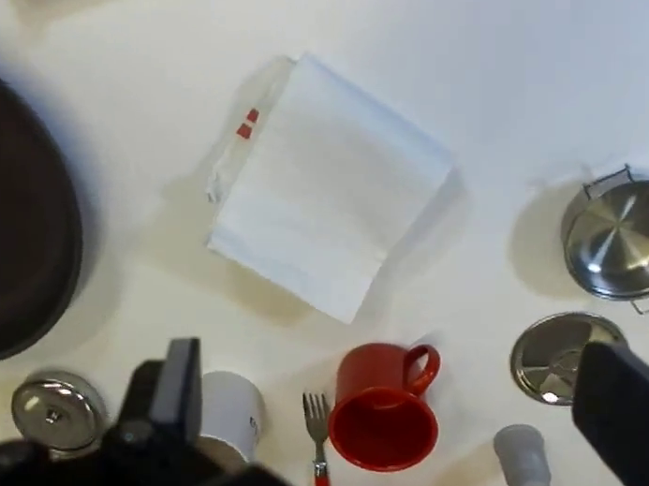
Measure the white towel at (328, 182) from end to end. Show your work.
Physical size ≈ 16.7 cm
Opposite edges: (266, 278), (380, 104)
Apparent size = √((380 − 266)² + (278 − 104)²) = 208 px
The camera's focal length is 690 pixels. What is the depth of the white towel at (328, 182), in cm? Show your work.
Distance = focal length × physical size / apparent size = 690 × 16.7 / 208 = 55.4 cm
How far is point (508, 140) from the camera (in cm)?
54.1
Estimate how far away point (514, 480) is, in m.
0.617
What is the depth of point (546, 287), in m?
0.592
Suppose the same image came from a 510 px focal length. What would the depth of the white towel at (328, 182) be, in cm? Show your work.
Distance = focal length × physical size / apparent size = 510 × 16.7 / 208 = 40.9 cm
